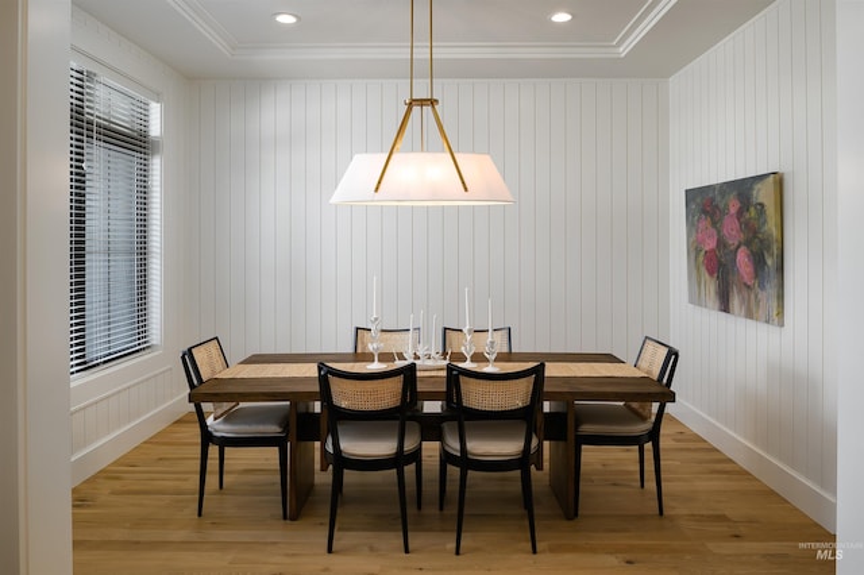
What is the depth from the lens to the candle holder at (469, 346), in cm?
354.5
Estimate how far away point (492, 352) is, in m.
3.492
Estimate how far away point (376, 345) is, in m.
3.551
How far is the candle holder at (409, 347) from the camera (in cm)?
364.5
